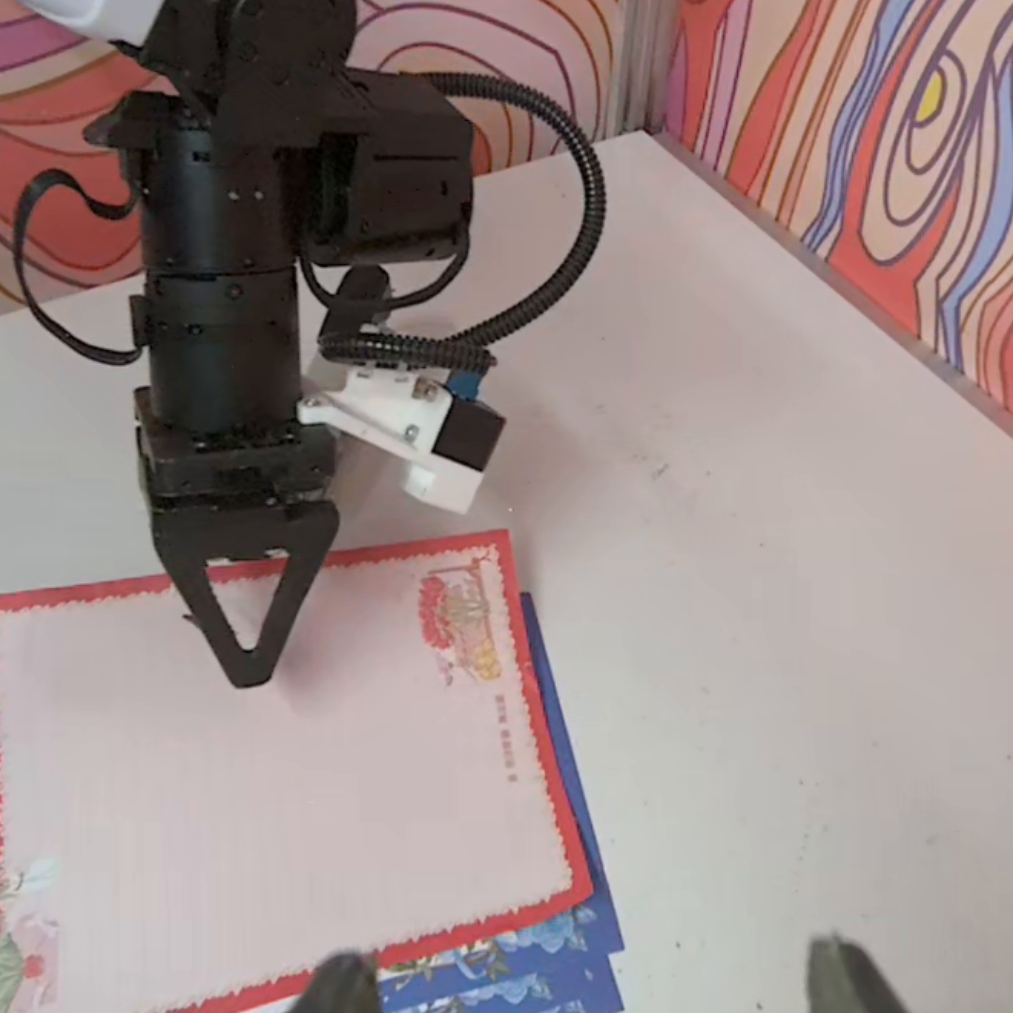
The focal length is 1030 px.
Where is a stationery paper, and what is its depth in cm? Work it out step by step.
Location: (168, 829)
Edges: (149, 579), (255, 1005)
Size in pixels = √((255 - 149)² + (1005 - 579)²) = 439 px
True size ≈ 19.8 cm
Depth = focal length · true size / size in pixels = 1030 · 19.8 / 439 = 46.5 cm
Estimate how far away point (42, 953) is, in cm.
39.0
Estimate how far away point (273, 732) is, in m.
0.460
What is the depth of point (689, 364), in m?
0.668
